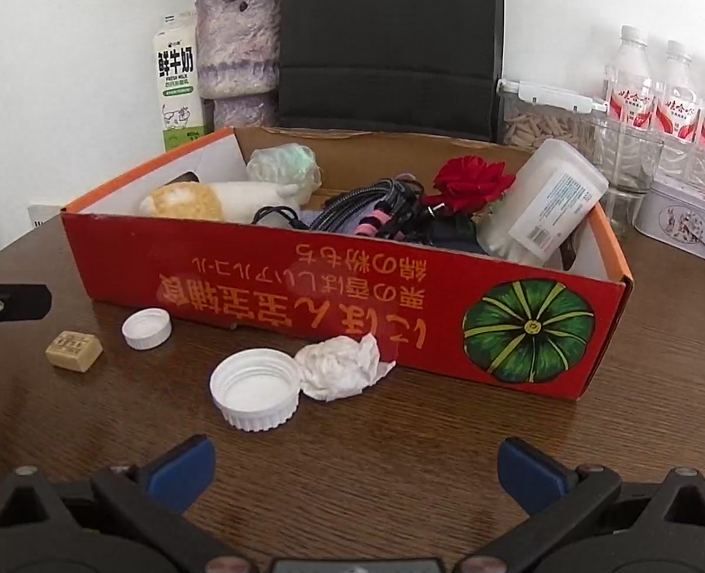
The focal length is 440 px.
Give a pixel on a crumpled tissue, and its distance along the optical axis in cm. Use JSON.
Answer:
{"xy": [345, 368], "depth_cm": 19.4}

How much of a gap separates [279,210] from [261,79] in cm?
28.9

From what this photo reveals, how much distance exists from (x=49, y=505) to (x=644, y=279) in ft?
1.29

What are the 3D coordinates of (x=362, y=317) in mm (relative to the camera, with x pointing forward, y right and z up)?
(206, 5, -14)

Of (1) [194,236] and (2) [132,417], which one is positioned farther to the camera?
(1) [194,236]

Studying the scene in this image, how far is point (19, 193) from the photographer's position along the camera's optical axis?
1.02 metres

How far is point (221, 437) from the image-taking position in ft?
0.58

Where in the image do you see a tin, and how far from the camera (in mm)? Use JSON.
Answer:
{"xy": [688, 222], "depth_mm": 350}

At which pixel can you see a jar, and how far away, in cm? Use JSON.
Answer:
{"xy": [547, 119], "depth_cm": 39.7}

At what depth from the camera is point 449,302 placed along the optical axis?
0.607 ft

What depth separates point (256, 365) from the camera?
197 millimetres

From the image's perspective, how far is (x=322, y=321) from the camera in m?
0.21

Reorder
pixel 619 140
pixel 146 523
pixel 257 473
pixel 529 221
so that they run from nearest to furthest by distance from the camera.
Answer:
pixel 146 523
pixel 257 473
pixel 529 221
pixel 619 140

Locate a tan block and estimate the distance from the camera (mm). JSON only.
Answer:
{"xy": [73, 351], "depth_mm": 211}

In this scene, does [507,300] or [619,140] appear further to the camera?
[619,140]

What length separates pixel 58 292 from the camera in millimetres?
292

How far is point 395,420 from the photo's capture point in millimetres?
188

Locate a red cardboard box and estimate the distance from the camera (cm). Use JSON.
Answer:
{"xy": [334, 295], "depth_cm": 20.4}

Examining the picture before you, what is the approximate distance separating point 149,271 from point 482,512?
21.6 centimetres

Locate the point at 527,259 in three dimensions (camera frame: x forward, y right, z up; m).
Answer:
(0.247, 0.105, 0.018)

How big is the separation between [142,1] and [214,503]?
2.715ft

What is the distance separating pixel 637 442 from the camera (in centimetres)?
16.9

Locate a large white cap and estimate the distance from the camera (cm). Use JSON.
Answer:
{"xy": [255, 389], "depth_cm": 18.6}
